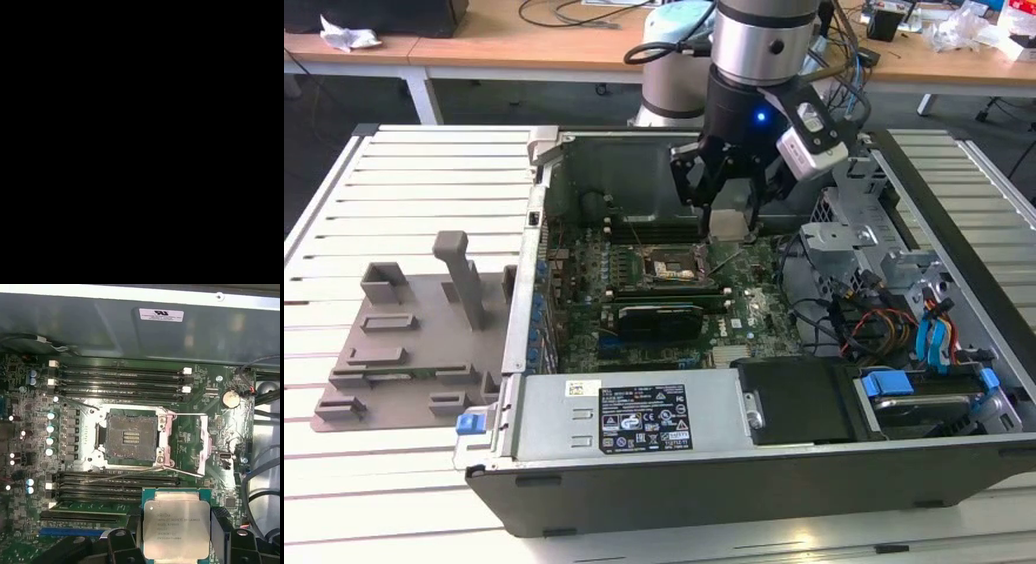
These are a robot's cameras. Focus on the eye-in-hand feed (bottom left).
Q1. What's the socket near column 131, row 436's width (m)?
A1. 0.087 m.

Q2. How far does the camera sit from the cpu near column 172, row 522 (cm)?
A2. 14.3 cm.

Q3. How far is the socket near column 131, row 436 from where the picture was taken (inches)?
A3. 10.6 in.

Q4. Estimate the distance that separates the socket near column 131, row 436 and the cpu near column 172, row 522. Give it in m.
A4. 0.141 m.

